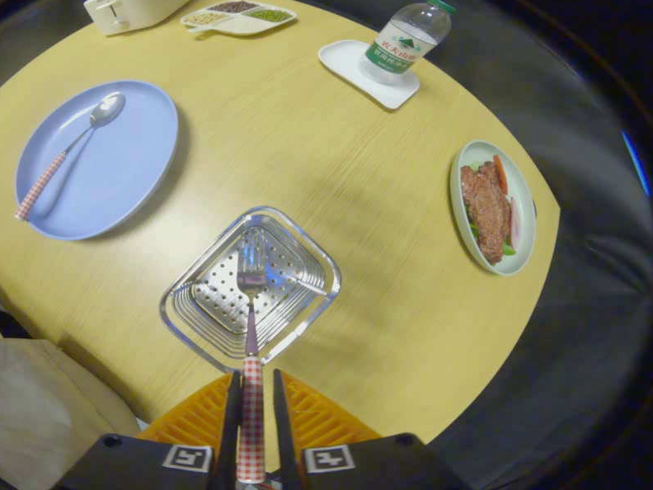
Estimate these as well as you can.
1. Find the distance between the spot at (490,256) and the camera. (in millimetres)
Seen from the camera, the spot at (490,256) lies at a depth of 312 millimetres.
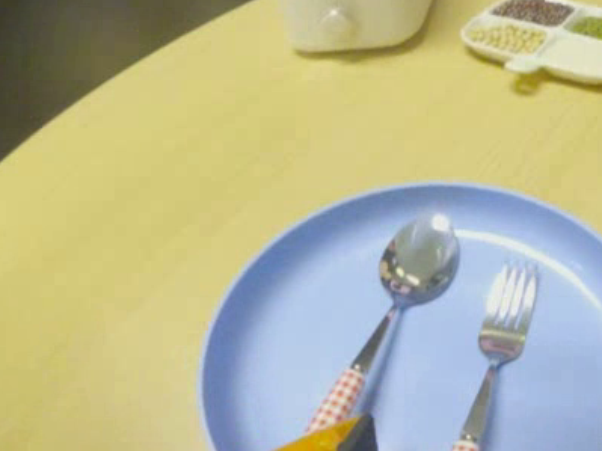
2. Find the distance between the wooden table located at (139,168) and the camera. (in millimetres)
Seen from the camera, the wooden table located at (139,168) lies at a depth of 410 millimetres.
